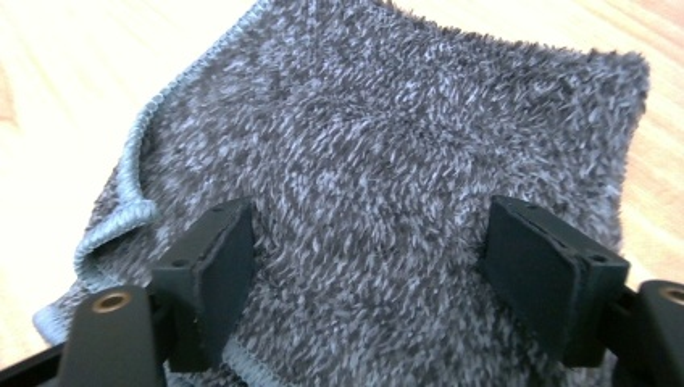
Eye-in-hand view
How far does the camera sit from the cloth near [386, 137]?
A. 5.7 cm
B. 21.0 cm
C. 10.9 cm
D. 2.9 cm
C
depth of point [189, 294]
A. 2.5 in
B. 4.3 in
A
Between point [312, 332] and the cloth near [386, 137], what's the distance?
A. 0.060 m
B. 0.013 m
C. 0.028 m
A
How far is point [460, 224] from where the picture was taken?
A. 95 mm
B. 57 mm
A
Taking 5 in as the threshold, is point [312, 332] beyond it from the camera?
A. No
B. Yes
A
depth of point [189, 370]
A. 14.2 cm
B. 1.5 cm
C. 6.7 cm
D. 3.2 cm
C
